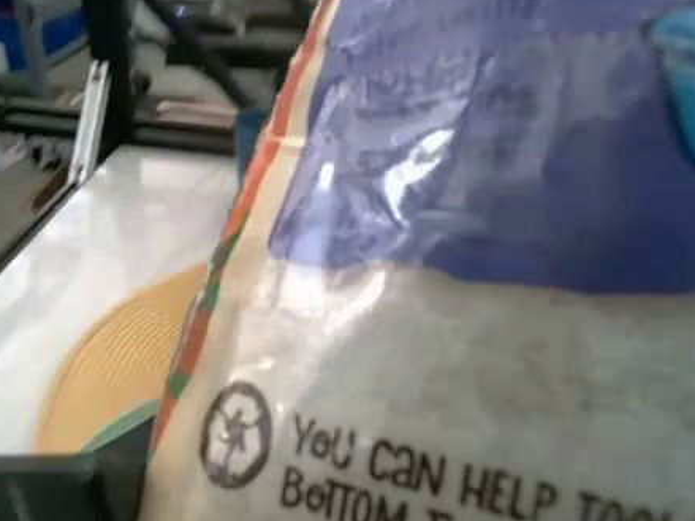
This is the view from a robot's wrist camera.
Camera distance of the spot at (244, 45)?
95.1 centimetres
depth of the spot at (353, 360)
5.6 centimetres
Please tell me the depth of the spot at (520, 111) as seen from the camera.
6.1 centimetres
